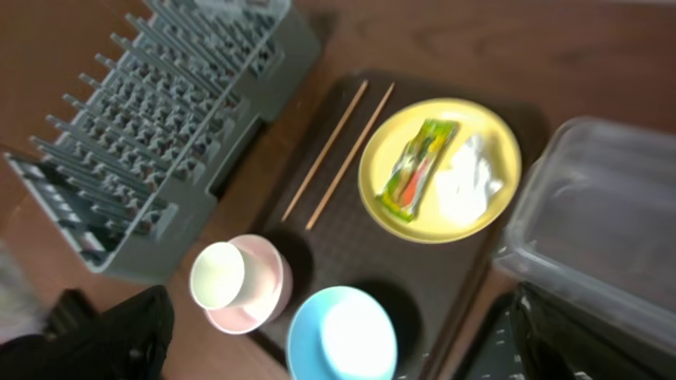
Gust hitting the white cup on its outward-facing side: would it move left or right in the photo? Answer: right
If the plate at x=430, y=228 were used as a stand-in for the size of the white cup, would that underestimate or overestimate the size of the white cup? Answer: overestimate
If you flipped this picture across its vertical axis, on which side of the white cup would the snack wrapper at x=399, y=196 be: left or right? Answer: left
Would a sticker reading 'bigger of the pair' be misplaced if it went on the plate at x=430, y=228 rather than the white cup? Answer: no
